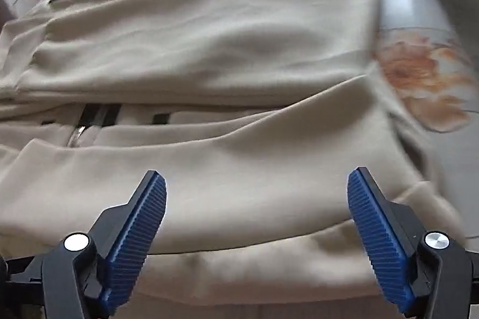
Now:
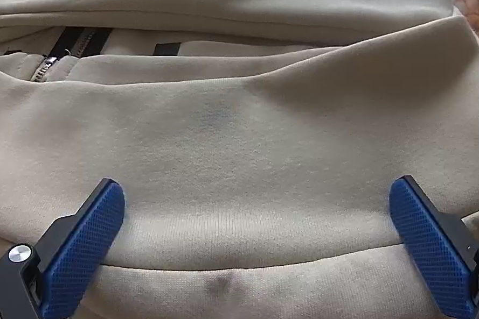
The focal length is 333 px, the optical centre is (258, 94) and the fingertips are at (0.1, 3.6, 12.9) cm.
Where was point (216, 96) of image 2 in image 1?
[195, 151]
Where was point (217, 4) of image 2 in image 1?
[192, 84]
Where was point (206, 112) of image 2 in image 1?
[187, 164]
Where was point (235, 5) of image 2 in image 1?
[204, 84]
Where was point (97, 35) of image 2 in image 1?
[111, 110]
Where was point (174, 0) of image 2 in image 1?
[163, 82]
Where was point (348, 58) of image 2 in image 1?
[277, 121]
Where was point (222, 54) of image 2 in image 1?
[198, 122]
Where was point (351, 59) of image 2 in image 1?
[281, 120]
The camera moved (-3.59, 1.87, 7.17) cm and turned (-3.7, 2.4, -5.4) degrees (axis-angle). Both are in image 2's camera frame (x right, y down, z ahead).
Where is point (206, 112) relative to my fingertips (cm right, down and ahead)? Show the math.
Match in image 1: (187, 164)
Lens distortion: too large to triangulate
Depth by eye ≈ 13.5 cm
Right of the camera = (x - centre x) · depth / focal length = (206 - 258) · 13.5 / 333 = -2.1 cm
Down from the camera = (y - centre y) · depth / focal length = (112 - 94) · 13.5 / 333 = 0.7 cm
From the fingertips = (right, down, depth) - fingertips = (-2.1, 0.7, 13.5) - (0.1, 3.6, 12.9) = (-2.2, -2.9, 0.6) cm
Between the fingers? no
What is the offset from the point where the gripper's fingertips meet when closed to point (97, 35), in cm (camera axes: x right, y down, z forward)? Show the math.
Match in image 1: (111, 110)
Lens distortion: too large to triangulate
Depth by eye ≈ 18.7 cm
Right of the camera ≈ -10.0 cm
Down from the camera ≈ -3.6 cm
From the fingertips = (right, down, depth) - fingertips = (-10.0, -3.6, 18.7) - (0.1, 3.6, 12.9) = (-10.1, -7.2, 5.8) cm
Between the fingers? no
